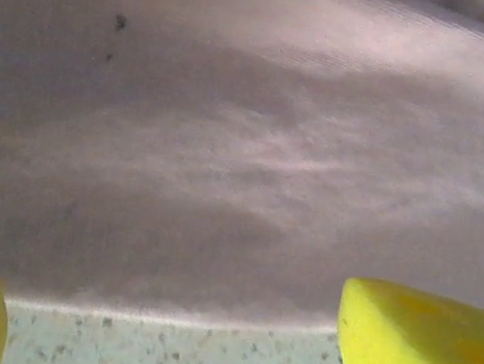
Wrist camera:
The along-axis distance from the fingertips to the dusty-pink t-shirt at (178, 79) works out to 5.4 centimeters.
